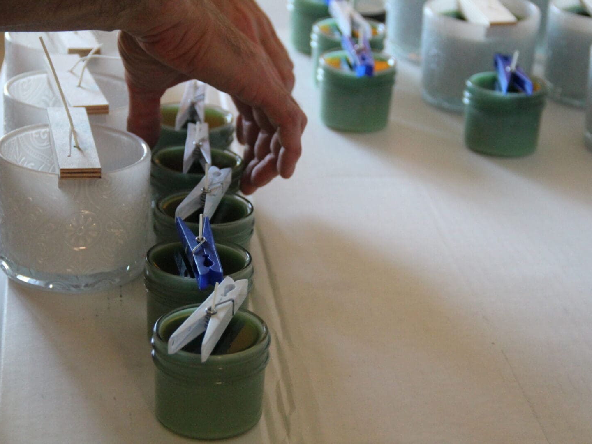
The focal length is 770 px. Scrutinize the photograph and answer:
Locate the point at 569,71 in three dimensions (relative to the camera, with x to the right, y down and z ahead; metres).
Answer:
(0.40, -0.22, 1.11)

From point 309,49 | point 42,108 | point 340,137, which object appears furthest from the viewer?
point 309,49

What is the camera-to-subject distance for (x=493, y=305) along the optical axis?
69 centimetres

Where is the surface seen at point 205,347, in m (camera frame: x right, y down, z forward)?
(-0.06, 0.08, 0.48)

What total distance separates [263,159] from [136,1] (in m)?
0.25

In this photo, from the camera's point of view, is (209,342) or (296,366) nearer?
(209,342)

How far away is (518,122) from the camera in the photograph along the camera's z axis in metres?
0.95

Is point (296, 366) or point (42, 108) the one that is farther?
point (42, 108)

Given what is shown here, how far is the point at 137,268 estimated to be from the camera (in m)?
0.68

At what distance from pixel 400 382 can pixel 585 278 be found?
0.26 meters

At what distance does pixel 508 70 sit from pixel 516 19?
0.14 m

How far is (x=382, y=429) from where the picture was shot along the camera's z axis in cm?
54

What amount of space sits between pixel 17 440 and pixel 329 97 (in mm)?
633

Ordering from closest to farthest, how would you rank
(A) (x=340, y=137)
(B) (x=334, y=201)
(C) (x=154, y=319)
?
(C) (x=154, y=319), (B) (x=334, y=201), (A) (x=340, y=137)

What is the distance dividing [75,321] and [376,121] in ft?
1.76

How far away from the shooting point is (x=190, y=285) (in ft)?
1.82

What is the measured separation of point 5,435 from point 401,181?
55 cm

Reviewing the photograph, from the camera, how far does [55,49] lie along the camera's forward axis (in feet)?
2.94

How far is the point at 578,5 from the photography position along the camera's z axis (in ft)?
3.70

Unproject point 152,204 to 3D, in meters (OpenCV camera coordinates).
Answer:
(-0.14, -0.02, 0.77)

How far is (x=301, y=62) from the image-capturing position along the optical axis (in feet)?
4.08

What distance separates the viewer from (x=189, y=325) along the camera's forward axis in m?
0.49

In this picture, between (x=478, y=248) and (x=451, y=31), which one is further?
(x=451, y=31)
